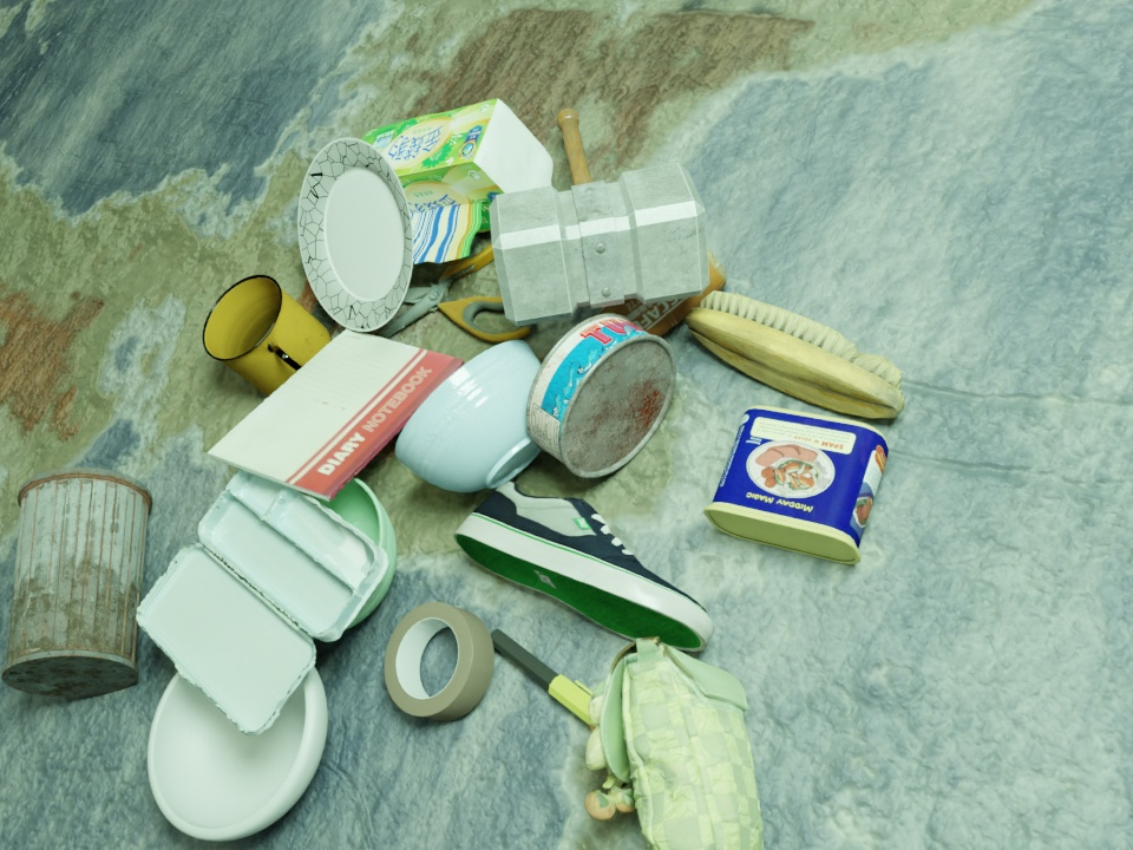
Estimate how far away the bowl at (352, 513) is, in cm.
97.3
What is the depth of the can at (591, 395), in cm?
88.6
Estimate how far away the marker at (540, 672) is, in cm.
86.4
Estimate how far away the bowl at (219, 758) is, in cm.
93.7
